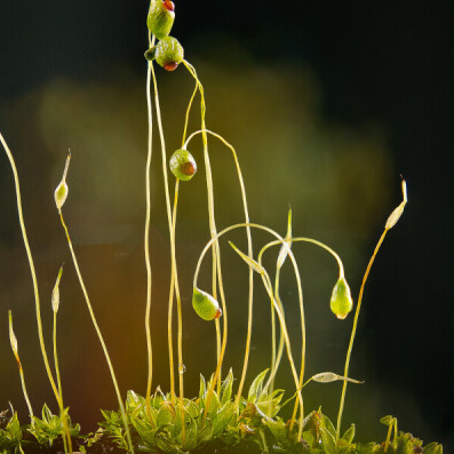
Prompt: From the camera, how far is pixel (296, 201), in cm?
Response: 7.8 centimetres

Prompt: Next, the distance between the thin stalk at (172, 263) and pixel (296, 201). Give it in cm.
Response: 1.7 centimetres

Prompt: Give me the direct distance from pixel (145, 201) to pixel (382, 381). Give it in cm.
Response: 2.2 centimetres

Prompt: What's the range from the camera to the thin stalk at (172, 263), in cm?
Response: 6.5 centimetres

